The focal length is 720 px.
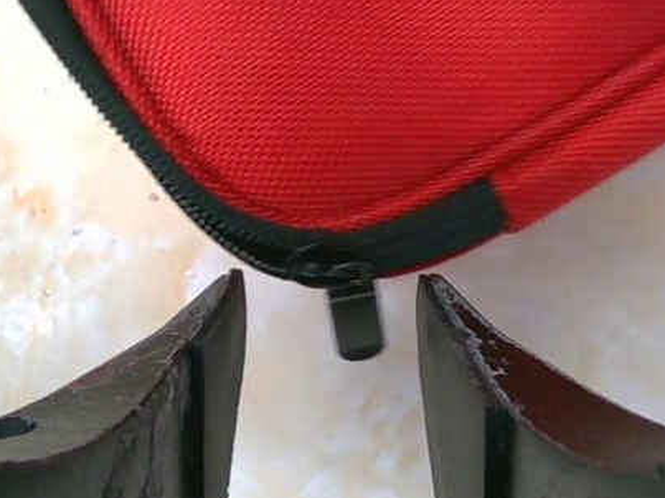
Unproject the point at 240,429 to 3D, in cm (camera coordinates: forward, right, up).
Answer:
(23.0, -2.9, -5.6)

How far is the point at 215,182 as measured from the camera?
129mm

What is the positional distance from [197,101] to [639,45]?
81 mm

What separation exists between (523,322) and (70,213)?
0.15m

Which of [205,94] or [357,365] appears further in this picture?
[357,365]

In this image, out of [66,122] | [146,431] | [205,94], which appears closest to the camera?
[146,431]

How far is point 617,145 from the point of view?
0.426 feet

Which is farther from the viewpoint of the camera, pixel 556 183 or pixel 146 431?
pixel 556 183

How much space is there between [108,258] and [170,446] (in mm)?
150

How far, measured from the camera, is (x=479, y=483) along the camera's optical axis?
0.295ft

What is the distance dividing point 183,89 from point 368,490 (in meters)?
0.15

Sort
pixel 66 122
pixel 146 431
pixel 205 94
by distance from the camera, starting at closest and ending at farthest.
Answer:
pixel 146 431, pixel 205 94, pixel 66 122

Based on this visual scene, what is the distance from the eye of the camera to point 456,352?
0.11 meters

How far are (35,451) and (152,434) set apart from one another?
1.5 cm

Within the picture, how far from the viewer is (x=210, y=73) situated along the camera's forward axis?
4.81 inches

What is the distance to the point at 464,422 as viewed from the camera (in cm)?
9.9

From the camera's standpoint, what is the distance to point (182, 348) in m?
0.10

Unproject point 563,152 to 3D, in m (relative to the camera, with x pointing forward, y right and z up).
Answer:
(0.130, 0.043, 0.018)

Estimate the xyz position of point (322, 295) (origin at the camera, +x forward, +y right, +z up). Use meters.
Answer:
(0.224, -0.003, -0.014)

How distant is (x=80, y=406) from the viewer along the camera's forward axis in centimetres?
8.5

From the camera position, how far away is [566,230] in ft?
0.71

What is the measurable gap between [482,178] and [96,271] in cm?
14.1
